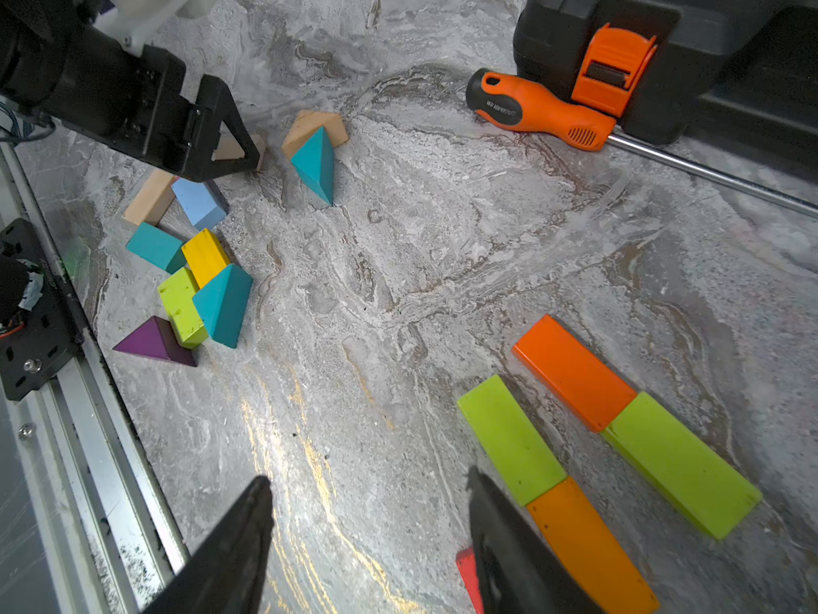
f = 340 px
To grasp the orange block @ (573,372), the gripper must open about 31 mm.
Between the orange block @ (573,372) and the lime block @ (679,461), the distance is 59 mm.
